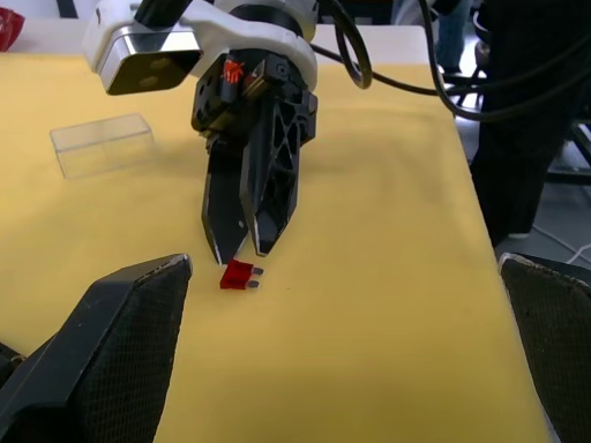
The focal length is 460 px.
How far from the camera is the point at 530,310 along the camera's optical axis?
89 mm

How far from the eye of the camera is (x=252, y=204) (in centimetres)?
21.6

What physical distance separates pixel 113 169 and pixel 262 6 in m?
0.155

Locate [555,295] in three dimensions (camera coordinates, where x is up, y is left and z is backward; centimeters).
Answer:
(-1.3, -4.7, -8.0)

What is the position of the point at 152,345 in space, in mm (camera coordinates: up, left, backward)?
(-21, 24, -77)

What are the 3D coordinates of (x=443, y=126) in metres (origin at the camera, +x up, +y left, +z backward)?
(0.077, -0.119, -0.369)

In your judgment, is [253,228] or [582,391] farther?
[253,228]

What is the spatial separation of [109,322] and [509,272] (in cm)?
8.0

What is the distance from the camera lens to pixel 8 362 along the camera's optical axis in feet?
0.530

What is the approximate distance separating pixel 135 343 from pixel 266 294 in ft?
0.481

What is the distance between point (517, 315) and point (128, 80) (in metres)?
0.198

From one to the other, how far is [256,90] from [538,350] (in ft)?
0.589

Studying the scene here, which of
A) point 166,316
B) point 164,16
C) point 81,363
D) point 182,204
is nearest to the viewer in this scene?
point 81,363

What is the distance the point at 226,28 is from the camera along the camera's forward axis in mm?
227

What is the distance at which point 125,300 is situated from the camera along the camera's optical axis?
0.071 meters

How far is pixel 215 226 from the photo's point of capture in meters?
0.246

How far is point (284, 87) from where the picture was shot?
22.6 centimetres

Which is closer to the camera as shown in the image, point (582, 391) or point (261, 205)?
point (582, 391)

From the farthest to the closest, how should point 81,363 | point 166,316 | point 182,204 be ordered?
point 182,204, point 166,316, point 81,363

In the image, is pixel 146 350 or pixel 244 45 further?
pixel 244 45

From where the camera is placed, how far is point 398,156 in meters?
0.329

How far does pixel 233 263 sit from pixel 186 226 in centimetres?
4.7

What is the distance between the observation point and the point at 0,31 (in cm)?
56.7
